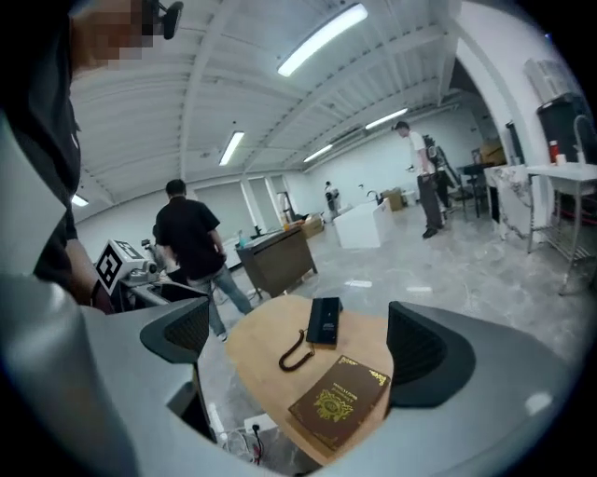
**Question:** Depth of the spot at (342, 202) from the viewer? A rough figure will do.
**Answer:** 509 centimeters

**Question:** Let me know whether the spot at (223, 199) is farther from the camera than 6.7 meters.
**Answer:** no

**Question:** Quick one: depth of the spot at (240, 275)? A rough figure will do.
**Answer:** 295 centimeters

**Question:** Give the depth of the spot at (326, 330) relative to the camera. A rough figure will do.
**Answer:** 45 centimeters

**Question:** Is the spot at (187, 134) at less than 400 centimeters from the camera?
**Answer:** yes

